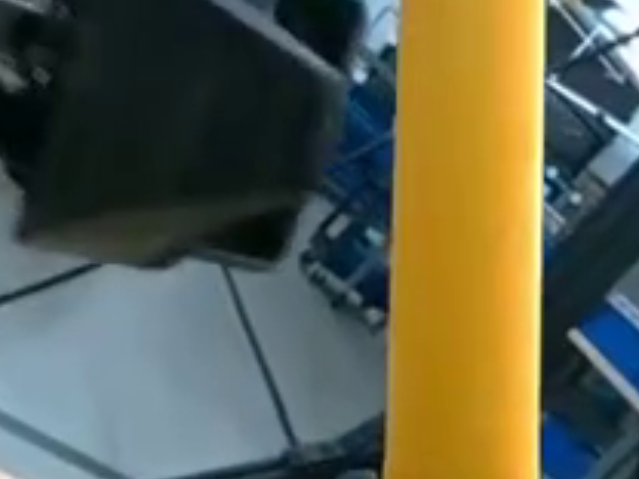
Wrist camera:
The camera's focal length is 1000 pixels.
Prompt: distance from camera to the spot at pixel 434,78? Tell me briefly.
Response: It's about 7.8 cm away.

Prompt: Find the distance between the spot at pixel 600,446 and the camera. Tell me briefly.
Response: Depth: 442.6 cm.

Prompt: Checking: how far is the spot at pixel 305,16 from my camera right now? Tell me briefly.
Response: It's about 19.3 cm away.

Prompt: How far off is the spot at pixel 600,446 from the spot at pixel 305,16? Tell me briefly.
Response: Just about 453.3 cm.

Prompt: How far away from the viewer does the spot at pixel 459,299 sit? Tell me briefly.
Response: Roughly 8.0 cm.

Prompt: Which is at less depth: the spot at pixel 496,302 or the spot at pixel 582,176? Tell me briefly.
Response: The closer one is the spot at pixel 496,302.

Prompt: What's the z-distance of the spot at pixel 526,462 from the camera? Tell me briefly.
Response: It's roughly 8.4 cm from the lens.

